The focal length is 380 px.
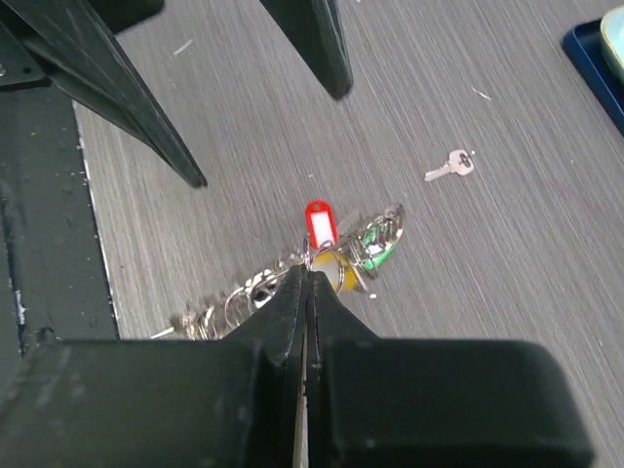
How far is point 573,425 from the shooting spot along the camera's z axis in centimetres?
3.1

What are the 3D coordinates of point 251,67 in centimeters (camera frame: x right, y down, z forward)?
(-5.7, -15.2, 34.9)

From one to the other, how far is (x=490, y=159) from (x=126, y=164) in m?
0.324

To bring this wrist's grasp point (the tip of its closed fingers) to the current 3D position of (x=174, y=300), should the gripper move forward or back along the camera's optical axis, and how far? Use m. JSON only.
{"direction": "forward", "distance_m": 0.133}

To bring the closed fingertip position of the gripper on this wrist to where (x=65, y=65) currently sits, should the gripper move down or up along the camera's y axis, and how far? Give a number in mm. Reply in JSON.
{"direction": "up", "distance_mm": 77}

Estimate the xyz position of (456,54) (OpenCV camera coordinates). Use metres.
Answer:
(0.148, -0.185, 0.391)

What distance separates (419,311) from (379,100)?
0.645 ft

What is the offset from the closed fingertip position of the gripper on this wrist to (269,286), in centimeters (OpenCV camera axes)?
(-3.1, 2.3, 14.5)

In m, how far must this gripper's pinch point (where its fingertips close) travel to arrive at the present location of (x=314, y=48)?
0.103

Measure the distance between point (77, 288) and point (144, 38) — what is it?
227mm

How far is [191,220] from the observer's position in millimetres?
301

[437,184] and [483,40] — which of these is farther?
[483,40]

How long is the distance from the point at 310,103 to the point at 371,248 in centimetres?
14.3

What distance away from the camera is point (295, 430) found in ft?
0.235

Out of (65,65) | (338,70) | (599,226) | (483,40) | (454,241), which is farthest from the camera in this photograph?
(483,40)

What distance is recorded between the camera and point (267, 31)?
14.29 inches

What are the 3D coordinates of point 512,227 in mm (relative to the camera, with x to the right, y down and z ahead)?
(180, -5, 343)

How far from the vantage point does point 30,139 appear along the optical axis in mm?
298

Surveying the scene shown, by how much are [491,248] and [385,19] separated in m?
0.254

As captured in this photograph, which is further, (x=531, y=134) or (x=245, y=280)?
(x=531, y=134)

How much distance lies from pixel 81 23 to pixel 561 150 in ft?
1.352

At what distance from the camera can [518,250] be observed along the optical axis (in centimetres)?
33.8

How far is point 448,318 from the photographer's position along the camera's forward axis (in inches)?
12.19

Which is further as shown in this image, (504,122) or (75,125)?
(504,122)

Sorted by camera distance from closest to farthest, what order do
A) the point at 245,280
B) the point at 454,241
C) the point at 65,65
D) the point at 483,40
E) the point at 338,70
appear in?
the point at 65,65, the point at 338,70, the point at 245,280, the point at 454,241, the point at 483,40

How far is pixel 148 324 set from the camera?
275 mm

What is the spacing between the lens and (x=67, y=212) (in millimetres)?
288
